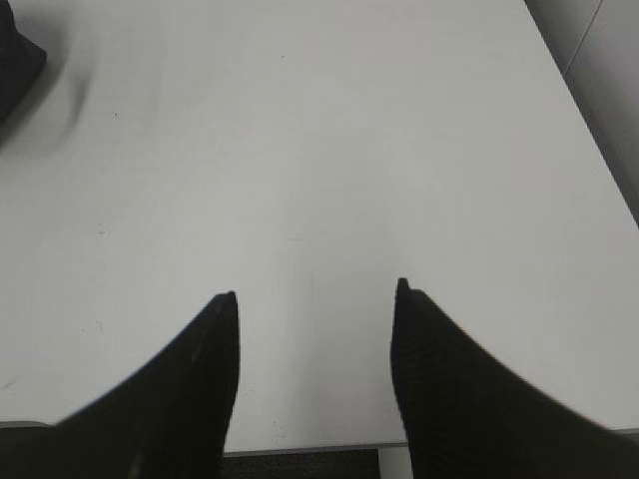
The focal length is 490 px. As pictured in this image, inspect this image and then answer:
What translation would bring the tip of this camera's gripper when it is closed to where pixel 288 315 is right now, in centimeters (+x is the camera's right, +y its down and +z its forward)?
(-2.3, 4.2, 23.0)

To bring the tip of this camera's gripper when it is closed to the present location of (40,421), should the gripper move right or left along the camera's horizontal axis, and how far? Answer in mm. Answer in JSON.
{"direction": "left", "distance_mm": 176}

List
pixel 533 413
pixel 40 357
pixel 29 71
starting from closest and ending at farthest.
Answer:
pixel 533 413
pixel 40 357
pixel 29 71

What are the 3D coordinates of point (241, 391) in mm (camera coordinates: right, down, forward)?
(-53, 111, 321)

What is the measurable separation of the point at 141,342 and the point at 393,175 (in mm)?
240

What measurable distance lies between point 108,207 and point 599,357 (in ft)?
1.26

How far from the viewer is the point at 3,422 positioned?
0.31 m

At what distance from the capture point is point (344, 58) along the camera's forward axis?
20.33 inches

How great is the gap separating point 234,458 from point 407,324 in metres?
0.25

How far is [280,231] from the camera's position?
39.3 cm

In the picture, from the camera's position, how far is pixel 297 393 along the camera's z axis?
319 millimetres

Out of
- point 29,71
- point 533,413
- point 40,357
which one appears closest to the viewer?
point 533,413

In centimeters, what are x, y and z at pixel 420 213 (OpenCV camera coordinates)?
(8.1, -0.7, 40.2)

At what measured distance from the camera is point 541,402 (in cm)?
7.5

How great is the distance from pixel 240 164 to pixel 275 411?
21.5 centimetres

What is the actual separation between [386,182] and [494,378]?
34.6cm

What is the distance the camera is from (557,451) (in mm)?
61

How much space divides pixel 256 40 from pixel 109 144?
0.20 metres

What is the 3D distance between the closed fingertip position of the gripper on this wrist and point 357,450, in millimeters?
226

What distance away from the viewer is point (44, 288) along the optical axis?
1.197 ft

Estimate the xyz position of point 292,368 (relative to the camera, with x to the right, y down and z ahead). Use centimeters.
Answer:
(-2.0, 9.9, 32.9)

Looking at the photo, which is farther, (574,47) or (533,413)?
(574,47)

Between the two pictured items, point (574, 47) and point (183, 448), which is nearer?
point (183, 448)

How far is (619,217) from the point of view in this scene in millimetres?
398

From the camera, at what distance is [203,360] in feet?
0.29

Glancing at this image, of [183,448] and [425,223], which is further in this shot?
[425,223]

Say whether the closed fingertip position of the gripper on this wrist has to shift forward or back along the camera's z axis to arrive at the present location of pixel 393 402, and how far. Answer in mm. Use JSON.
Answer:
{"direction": "forward", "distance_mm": 195}
